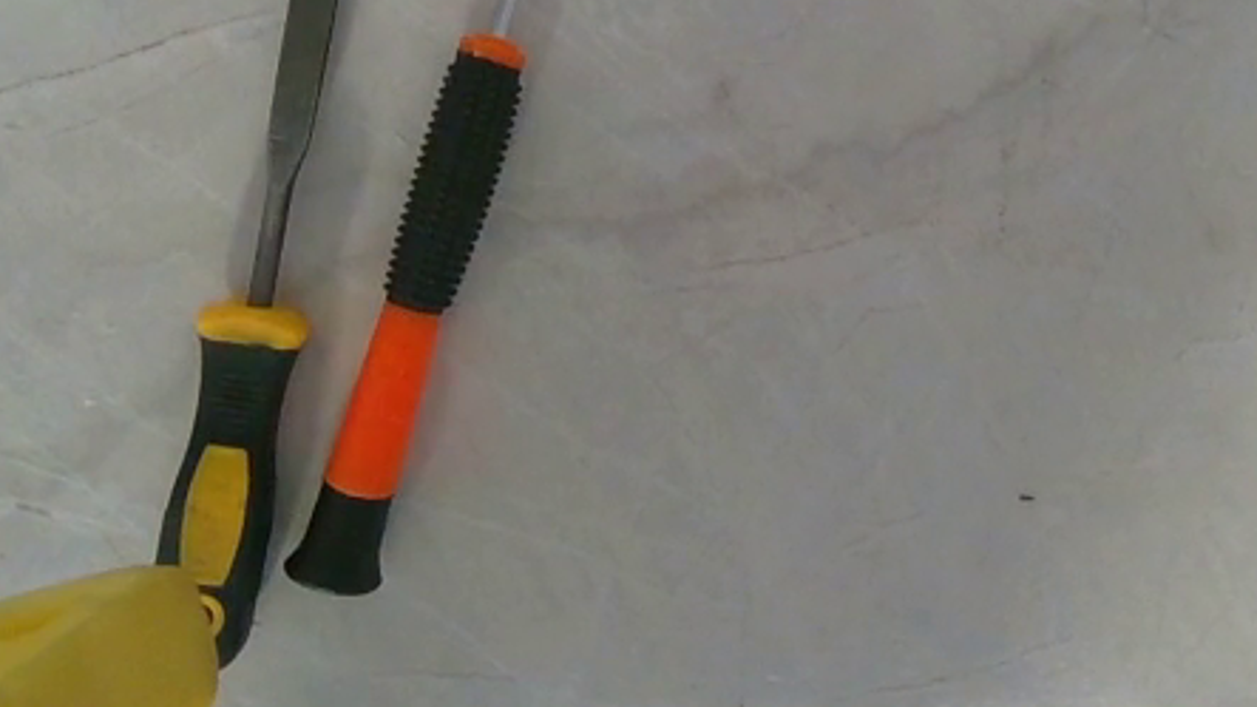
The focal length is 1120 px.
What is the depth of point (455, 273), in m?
0.184
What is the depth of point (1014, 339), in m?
0.217
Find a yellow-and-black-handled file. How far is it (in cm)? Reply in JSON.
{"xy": [296, 92], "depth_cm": 18.5}
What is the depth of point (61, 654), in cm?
7.5
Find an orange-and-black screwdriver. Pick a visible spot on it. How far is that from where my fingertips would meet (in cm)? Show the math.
Where the fingertips would meet: pixel (770, 630), depth ≈ 9.3 cm
Orange-and-black screwdriver: pixel (438, 234), depth ≈ 18.2 cm
Forward = object depth − fingertip depth = 18.2 − 9.3 = 8.9 cm
Right of the fingertips ≈ -5.3 cm
Down from the fingertips ≈ -3.1 cm
Straight-line distance = √(forward² + right² + down²) = √(8.9² + (-5.3)² + (-3.1)²) = 10.8 cm
